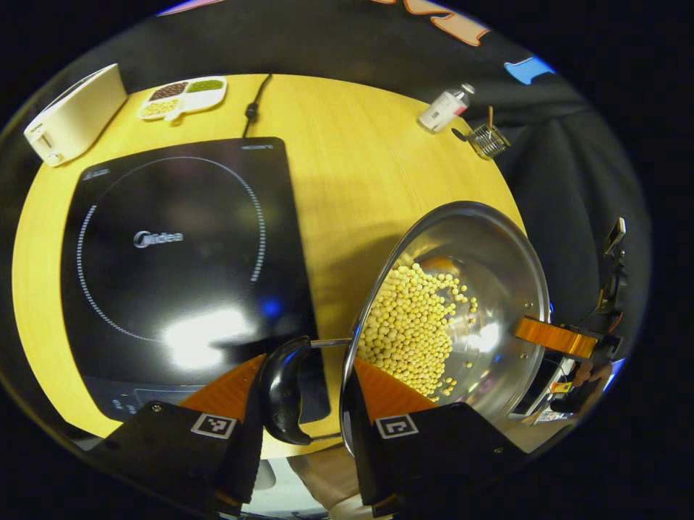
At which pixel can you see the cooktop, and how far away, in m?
(169,245), 0.164 m

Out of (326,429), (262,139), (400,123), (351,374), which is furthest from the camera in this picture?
(400,123)

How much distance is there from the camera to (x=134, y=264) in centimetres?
14.4

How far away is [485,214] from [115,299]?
35.5 centimetres

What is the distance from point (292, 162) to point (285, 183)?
0.284 ft

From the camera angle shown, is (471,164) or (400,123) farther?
(471,164)

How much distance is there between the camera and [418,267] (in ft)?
0.742

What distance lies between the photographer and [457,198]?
407 millimetres

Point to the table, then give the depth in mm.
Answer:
[350, 166], 323 mm

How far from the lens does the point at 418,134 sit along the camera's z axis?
1.374ft

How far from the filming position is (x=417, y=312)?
0.216 m

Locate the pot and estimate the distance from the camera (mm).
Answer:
(481, 238), 210 mm

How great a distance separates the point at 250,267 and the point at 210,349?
0.093m

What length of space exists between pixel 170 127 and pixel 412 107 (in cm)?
53.3

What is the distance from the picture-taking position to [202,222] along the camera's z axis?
0.182 metres

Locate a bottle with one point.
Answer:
(445, 110)

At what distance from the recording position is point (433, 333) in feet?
0.720

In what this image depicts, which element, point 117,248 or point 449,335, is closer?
point 117,248

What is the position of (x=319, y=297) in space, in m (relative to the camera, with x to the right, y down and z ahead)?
(-0.031, 0.049, 0.259)

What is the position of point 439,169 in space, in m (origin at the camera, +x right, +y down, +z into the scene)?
(0.195, -0.205, 0.409)

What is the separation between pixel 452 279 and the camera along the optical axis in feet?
0.793
